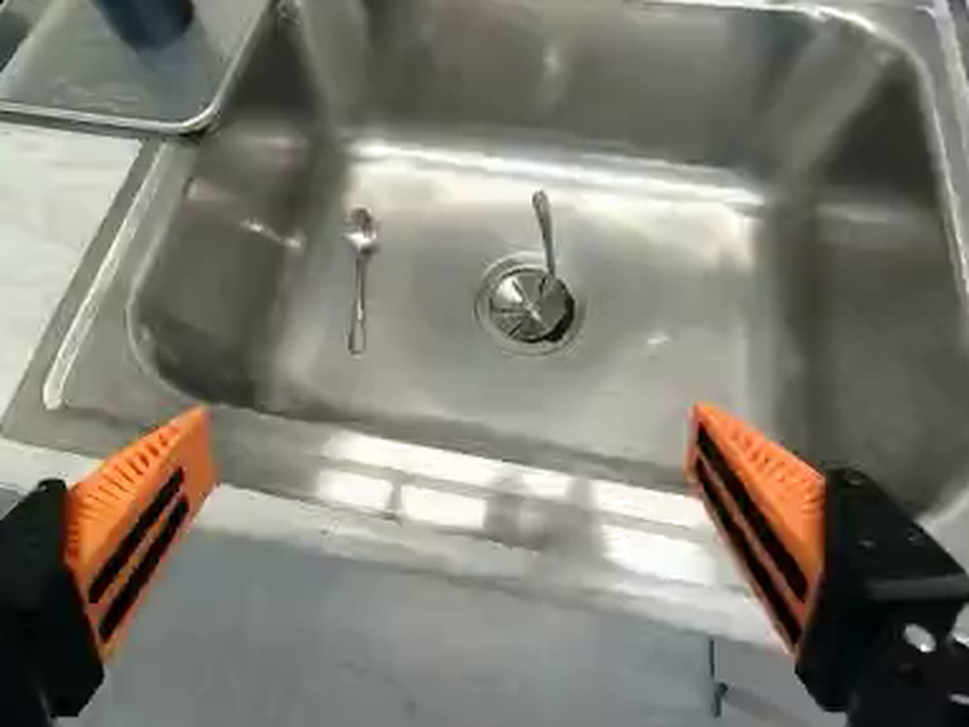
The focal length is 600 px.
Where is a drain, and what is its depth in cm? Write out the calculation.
Pixel: (526, 304)
Edge pixels: (486, 277), (569, 342)
Apparent size = √((569 − 486)² + (342 − 277)²) = 105 px
True size ≈ 11.0 cm
Depth = focal length × true size ÷ apparent size = 600 × 11.0 ÷ 105 = 62.9 cm
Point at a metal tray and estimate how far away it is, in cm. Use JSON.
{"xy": [44, 59], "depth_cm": 51.2}
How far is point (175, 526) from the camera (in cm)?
16.2
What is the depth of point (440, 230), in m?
0.663
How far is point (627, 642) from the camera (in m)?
1.042
